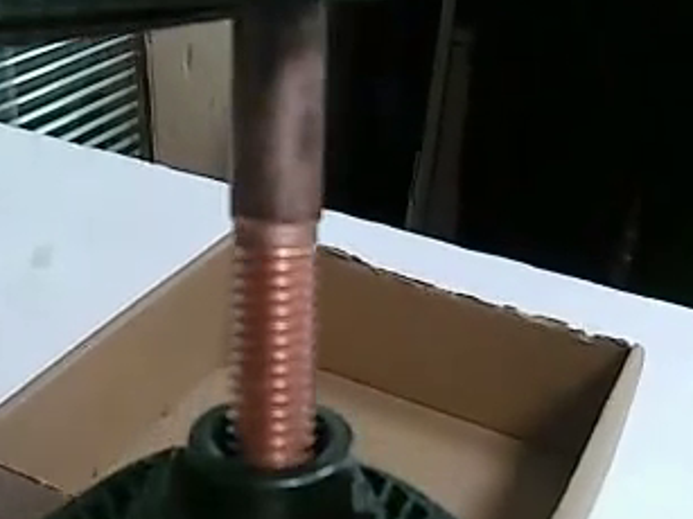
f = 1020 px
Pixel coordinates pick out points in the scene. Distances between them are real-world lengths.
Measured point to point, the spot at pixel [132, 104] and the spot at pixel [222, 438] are 111.8 cm apart.
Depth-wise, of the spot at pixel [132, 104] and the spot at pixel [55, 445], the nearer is the spot at pixel [55, 445].
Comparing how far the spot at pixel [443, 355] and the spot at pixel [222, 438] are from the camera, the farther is the spot at pixel [443, 355].
